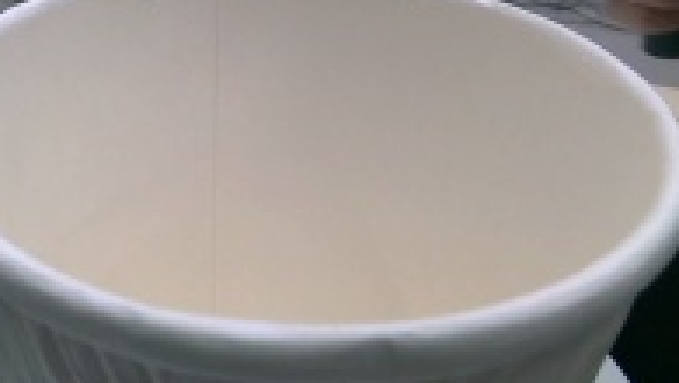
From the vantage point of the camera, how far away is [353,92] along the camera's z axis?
9.8 centimetres

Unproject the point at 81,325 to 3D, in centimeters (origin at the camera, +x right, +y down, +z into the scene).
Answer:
(-1.8, 1.0, 5.2)

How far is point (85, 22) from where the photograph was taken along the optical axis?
87 millimetres

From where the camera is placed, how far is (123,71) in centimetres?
9.2

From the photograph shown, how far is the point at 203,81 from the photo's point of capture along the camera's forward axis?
0.098 metres

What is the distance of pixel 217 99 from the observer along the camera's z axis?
0.325 ft

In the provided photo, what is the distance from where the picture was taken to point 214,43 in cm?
9.7

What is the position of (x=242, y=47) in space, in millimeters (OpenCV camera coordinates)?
(-13, -19, 97)

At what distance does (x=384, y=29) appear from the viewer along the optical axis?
3.80 inches

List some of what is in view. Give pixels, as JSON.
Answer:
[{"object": "cup", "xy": [301, 283]}]

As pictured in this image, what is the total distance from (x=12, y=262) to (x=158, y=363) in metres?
0.014

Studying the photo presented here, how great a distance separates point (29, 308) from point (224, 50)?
52 mm

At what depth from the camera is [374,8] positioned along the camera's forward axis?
9.7cm
